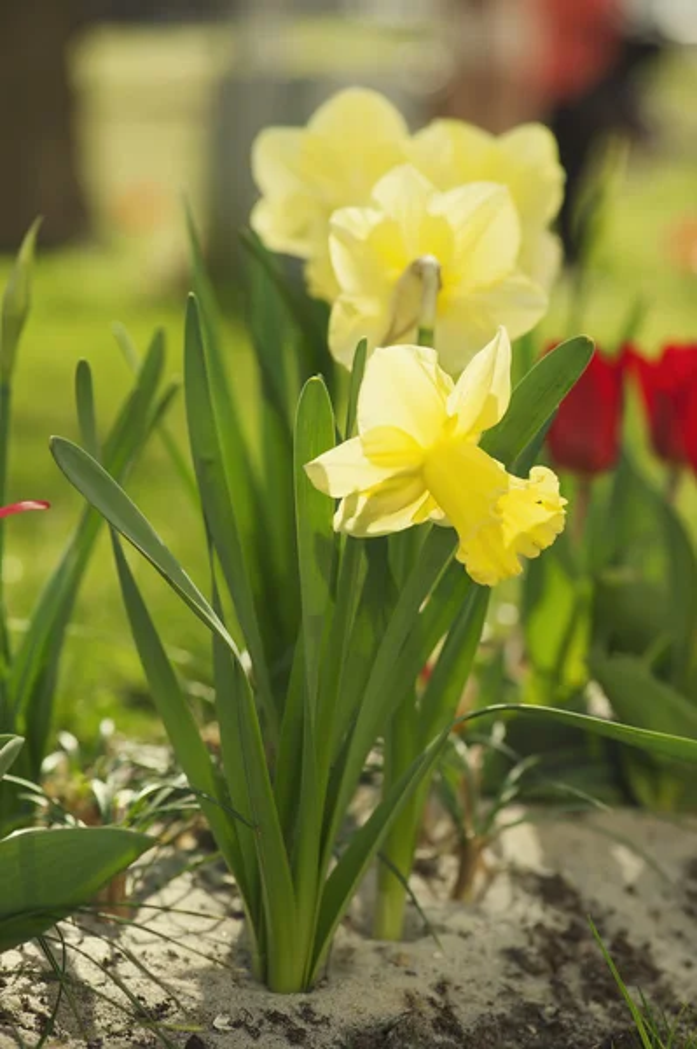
Who is nearer to the camera, the blurred red object in background at (591, 420) or the green stalk at (409, 712)? green stalk
Along its longest axis, how long is the blurred red object in background at (591, 420)? In cm, please. Number only. 5.6
Report the point-to-point distance between the blurred red object in background at (591, 420) and the green leaf at (72, 574). In cm, please. Number only. 27.1
What's the real length of the green stalk at (409, 712), longest dimension? In cm, please. Number only. 27.8
